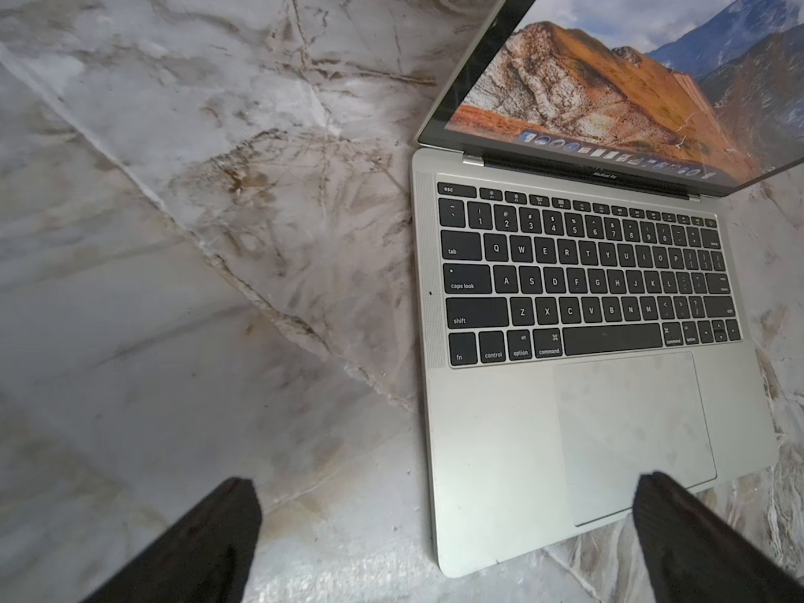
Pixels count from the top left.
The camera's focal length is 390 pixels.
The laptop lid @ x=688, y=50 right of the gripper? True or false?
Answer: True
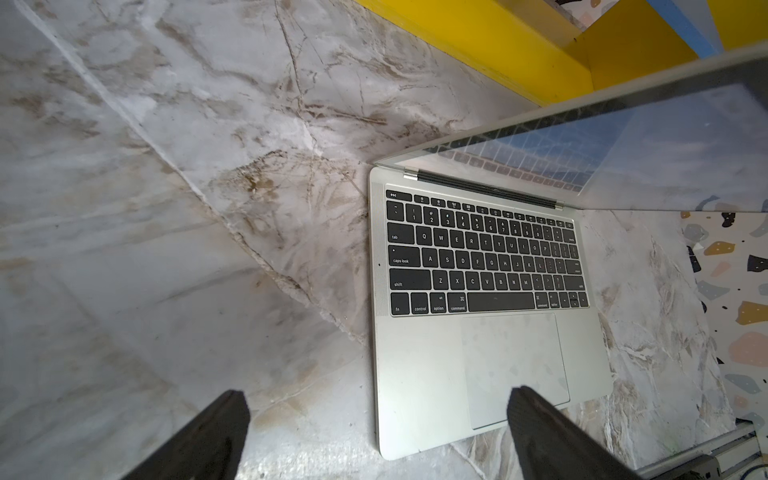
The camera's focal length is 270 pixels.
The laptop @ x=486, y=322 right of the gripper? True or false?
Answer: True
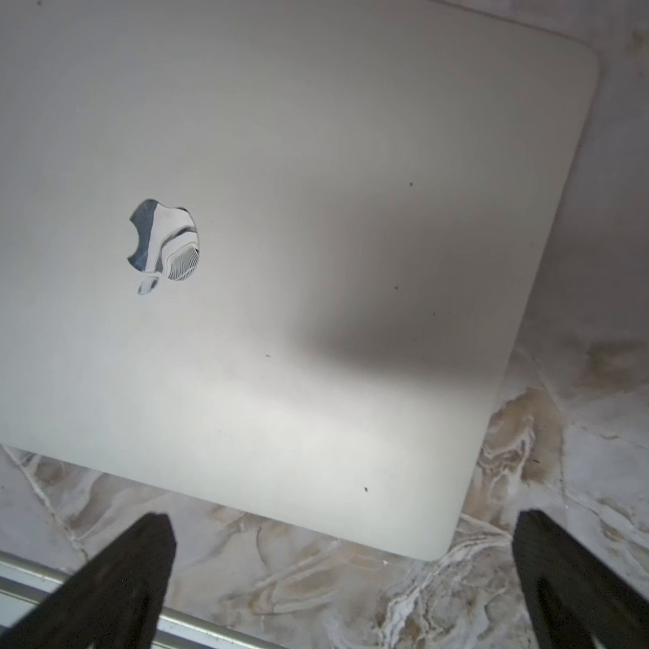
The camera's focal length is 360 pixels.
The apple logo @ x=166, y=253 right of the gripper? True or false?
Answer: False
